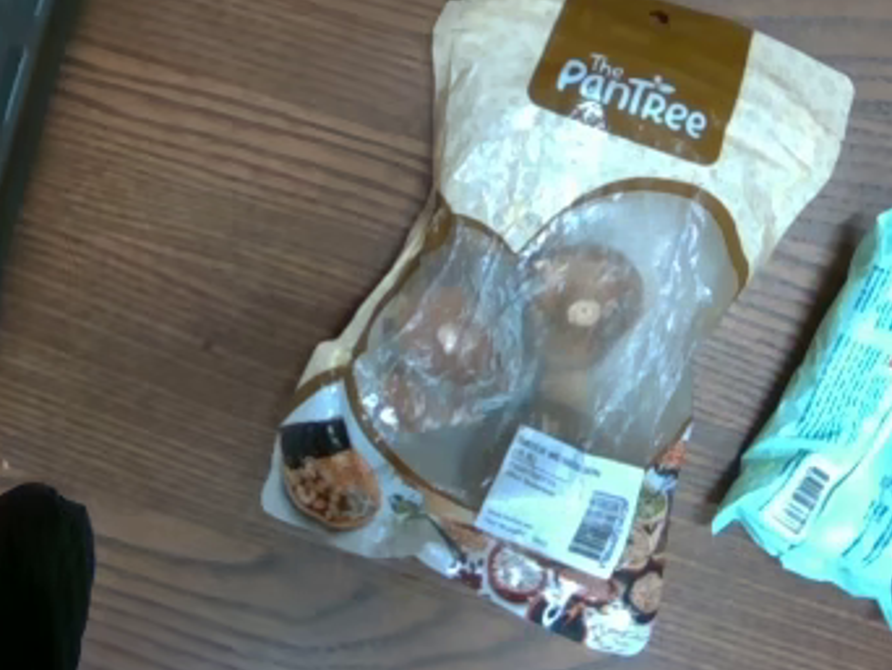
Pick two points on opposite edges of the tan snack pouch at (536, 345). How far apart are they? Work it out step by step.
Real span ≈ 21.9 cm
Edges: (446, 575), (671, 2)
Apparent span = √((671 − 446)² + (575 − 2)²) = 616 px
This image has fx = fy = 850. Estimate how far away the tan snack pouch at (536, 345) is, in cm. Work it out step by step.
Depth = focal length × real span / apparent span = 850 × 21.9 / 616 = 30.2 cm
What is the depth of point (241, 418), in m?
0.316
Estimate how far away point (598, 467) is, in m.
0.279
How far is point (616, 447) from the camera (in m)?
0.281
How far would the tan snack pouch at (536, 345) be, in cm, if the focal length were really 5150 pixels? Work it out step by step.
Depth = focal length × real span / apparent span = 5150 × 21.9 / 616 = 183.1 cm
